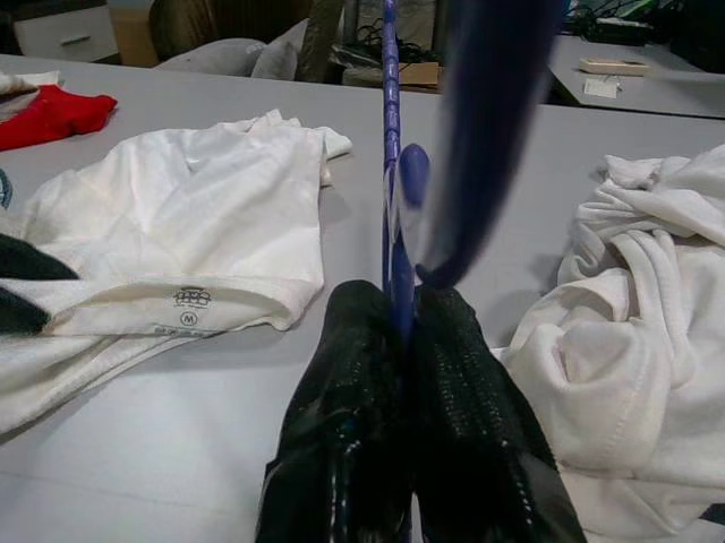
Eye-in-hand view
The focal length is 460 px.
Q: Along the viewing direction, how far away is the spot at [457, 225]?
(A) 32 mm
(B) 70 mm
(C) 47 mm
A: (B) 70 mm
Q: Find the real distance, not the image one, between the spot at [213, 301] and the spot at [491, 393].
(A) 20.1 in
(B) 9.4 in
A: (B) 9.4 in
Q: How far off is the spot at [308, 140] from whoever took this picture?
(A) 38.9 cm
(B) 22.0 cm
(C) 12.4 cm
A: (A) 38.9 cm
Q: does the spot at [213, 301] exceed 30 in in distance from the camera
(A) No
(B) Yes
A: (A) No
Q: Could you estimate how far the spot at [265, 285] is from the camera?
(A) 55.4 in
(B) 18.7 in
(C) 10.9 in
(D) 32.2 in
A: (C) 10.9 in
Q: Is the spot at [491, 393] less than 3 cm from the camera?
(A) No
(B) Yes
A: (A) No
